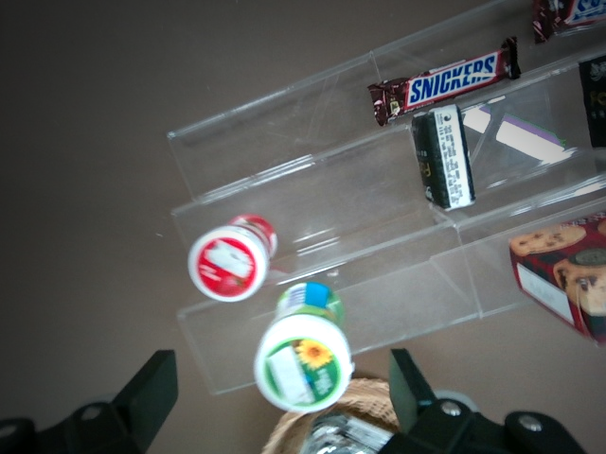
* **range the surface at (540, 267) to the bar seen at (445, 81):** 203 millimeters
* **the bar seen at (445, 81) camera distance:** 346 millimeters
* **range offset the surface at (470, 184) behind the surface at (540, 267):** 45 millimeters
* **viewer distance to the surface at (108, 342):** 475 millimeters
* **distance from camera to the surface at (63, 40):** 406 millimeters
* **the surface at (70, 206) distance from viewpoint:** 442 millimeters
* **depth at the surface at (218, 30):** 394 millimeters
